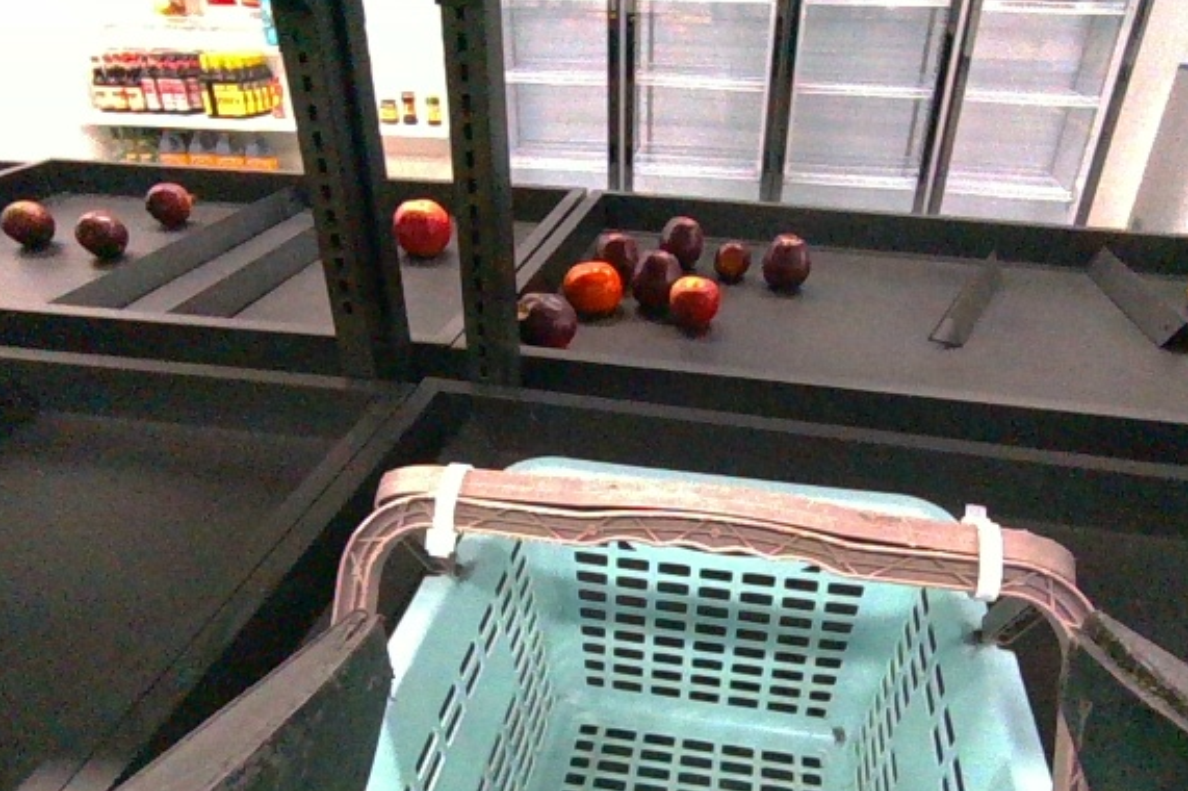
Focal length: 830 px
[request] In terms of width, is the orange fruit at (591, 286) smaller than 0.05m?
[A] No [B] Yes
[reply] A
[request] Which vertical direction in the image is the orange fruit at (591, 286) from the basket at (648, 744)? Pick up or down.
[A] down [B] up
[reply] B
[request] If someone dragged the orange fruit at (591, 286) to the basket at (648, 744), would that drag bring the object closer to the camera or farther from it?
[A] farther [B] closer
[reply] B
